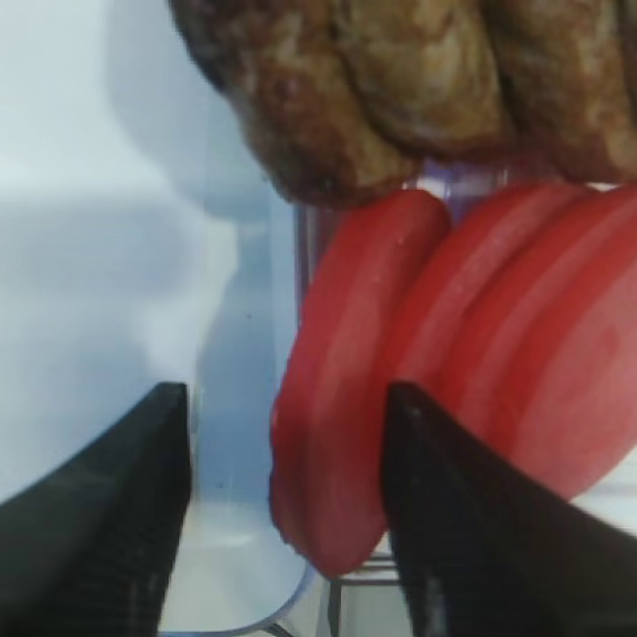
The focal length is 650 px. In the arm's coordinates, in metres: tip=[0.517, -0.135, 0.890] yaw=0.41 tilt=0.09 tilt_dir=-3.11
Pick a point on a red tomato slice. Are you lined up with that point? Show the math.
Red tomato slice: at (327, 500)
Spot straight below the gripper: (285, 431)
Offset right in the picture ≈ 0.009 m
Offset up in the picture ≈ -0.009 m
Picture right, in the arm's axes = (cos(yaw), sin(yaw)) = (cos(0.41), sin(0.41)) = (0.917, 0.399)
Picture up, in the arm's axes = (-sin(yaw), cos(yaw)) = (-0.399, 0.917)
Move = offset right × picture right + offset up × picture up = 0.009 × (0.917, 0.399) + (-0.009) × (-0.399, 0.917) = (0.012, -0.005) m
New position = tip + move = (0.517, -0.135) + (0.012, -0.005) = (0.529, -0.140) m
Distance to move = √(0.012² + (-0.005)²) = 0.013 m
Lined up (within 0.02 m)? 0.013 < 0.02, so yes
